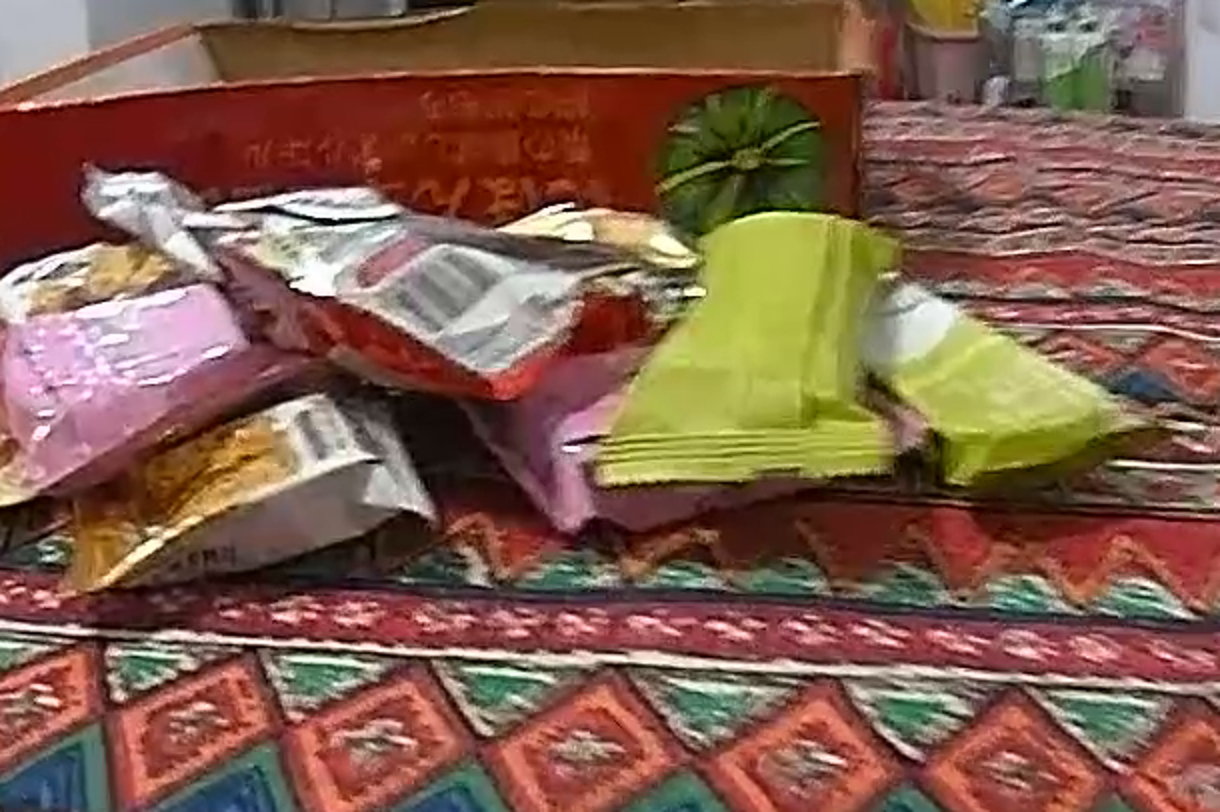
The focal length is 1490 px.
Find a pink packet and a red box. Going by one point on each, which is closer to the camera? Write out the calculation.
Pink packet: pixel (105, 381), depth ≈ 32.9 cm
Red box: pixel (483, 109), depth ≈ 45.6 cm
Comparison: 32.9 < 45.6
Closer: pink packet
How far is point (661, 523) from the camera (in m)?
0.31
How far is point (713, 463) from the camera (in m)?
0.29
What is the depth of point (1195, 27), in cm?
174.2
